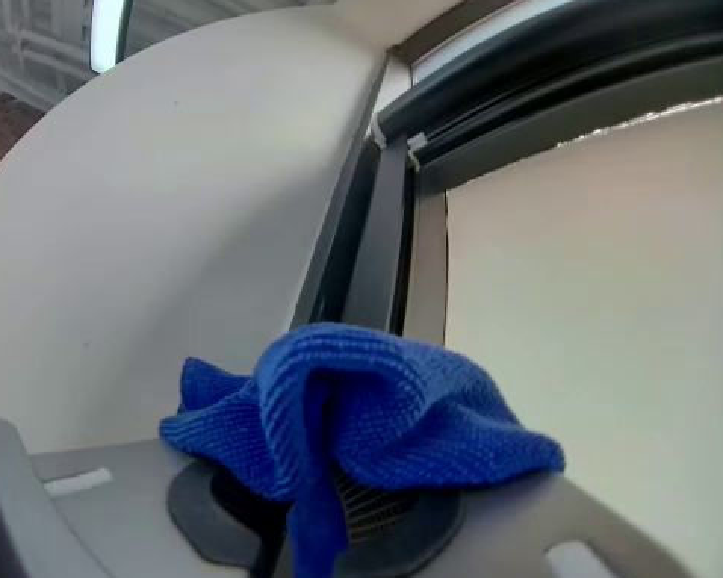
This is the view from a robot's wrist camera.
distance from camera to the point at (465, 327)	7.1 inches
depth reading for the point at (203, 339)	5.2 inches
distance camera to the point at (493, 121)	6.3 inches
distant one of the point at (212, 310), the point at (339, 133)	the point at (339, 133)
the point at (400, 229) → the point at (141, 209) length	7.2 inches
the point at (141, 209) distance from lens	4.4 inches
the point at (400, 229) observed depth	6.1 inches
